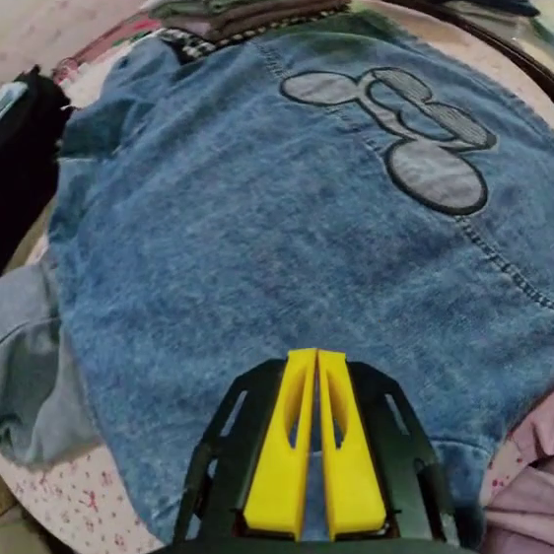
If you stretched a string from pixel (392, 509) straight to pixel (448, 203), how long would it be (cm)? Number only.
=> 26.0
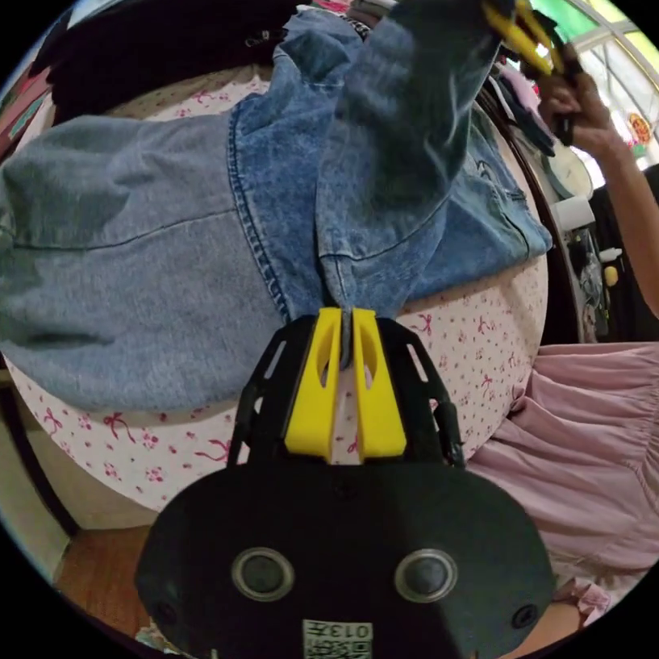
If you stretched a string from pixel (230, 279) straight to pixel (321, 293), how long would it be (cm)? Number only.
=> 7.5
